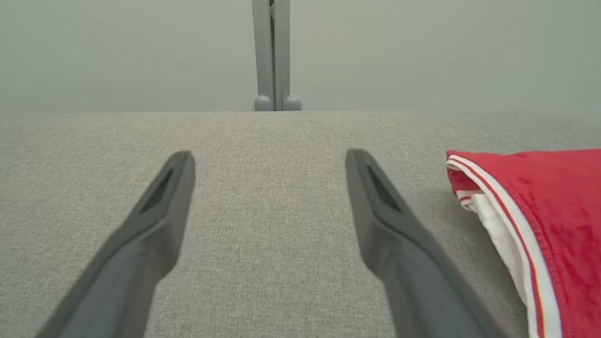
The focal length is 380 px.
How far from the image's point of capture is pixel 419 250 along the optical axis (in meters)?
0.08

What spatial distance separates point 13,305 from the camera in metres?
0.25

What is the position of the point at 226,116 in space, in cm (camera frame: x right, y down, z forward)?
(-9.8, -6.9, 49.7)

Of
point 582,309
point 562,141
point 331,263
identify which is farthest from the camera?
point 562,141

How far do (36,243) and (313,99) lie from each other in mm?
654

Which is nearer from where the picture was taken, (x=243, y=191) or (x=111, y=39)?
(x=243, y=191)

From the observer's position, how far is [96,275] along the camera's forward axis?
69 mm

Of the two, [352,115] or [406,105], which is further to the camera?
[406,105]

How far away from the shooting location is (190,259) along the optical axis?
0.951ft

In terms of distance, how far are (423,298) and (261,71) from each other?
31.49 inches

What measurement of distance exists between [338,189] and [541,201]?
0.500 feet

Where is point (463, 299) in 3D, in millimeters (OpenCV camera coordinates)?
(28, 22, 72)

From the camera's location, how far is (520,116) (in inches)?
20.28

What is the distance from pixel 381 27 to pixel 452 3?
0.446ft

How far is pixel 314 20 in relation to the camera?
760 millimetres

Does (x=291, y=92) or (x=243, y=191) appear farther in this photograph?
(x=291, y=92)

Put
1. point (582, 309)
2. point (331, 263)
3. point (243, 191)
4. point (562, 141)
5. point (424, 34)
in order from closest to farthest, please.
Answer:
1. point (582, 309)
2. point (331, 263)
3. point (243, 191)
4. point (562, 141)
5. point (424, 34)

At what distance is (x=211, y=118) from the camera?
1.596 ft

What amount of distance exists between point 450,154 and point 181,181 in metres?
0.27

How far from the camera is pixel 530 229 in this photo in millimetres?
266

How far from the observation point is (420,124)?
480 mm

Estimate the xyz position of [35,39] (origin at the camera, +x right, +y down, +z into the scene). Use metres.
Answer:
(-0.598, -0.290, 0.770)

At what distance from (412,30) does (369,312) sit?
65.0 centimetres
